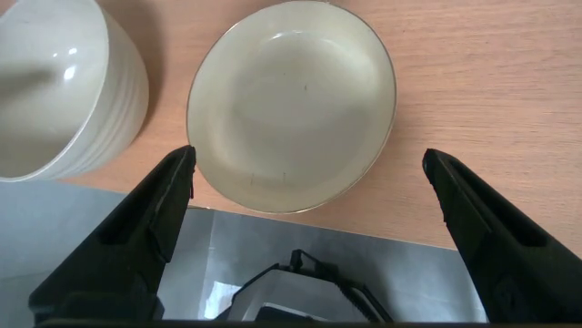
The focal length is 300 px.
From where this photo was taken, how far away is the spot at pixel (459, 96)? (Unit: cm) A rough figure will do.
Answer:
17 centimeters
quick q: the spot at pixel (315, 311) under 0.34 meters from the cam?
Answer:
Nope
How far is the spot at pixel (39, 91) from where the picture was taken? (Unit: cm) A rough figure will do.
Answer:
27 centimeters
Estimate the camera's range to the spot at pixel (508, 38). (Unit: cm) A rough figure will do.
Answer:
16 centimeters
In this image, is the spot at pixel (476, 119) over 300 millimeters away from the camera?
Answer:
Nope
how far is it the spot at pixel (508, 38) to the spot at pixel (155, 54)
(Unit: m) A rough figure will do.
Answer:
0.25 meters
